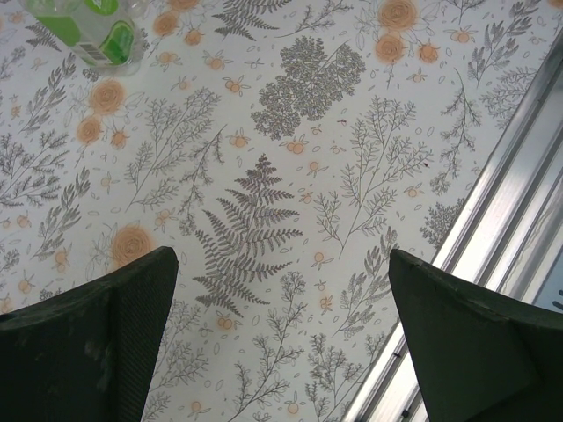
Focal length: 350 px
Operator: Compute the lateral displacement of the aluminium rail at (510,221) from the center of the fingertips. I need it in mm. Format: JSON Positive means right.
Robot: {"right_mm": 209}
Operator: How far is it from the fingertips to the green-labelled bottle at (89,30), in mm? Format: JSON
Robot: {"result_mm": 302}
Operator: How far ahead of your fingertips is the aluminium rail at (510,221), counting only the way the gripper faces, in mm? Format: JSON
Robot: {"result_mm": 115}
